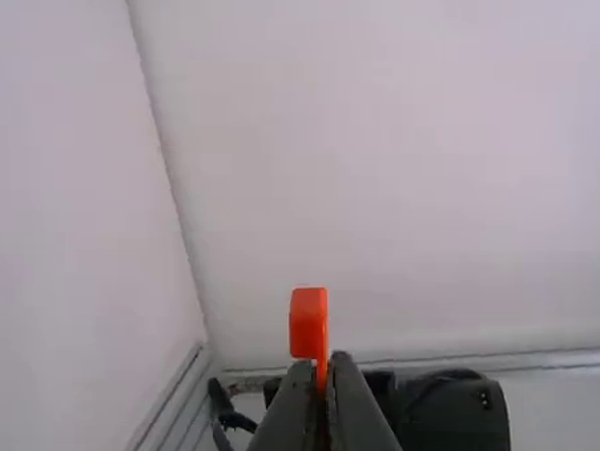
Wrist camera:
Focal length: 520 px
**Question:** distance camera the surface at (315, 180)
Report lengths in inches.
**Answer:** 36.3in

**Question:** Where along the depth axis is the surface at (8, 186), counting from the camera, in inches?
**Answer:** 23.2in

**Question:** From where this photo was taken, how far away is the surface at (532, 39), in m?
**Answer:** 0.772m

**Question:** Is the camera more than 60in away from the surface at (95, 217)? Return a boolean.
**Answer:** false

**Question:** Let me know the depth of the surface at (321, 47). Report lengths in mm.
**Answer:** 844mm

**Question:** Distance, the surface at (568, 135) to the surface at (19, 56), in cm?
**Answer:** 79.4cm

